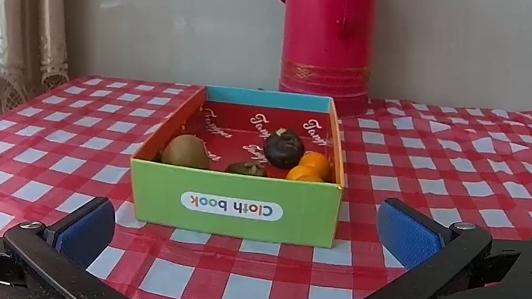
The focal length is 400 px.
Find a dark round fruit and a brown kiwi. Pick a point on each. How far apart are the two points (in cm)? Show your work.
Dark round fruit: at (284, 148), depth ≈ 42.6 cm
Brown kiwi: at (185, 150), depth ≈ 34.8 cm
Offset in the image plane ≈ 9.4 cm
Depth offset = 42.6 - 34.8 = 7.8 cm
Distance = √(offset in the image plane² + depth offset²) = √(9.4² + 7.8²) = 12.2 cm
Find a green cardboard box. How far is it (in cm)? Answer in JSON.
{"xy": [237, 206], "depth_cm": 29.5}
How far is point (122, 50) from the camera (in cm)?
80.2
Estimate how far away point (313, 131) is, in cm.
51.1
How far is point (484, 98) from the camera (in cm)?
68.8
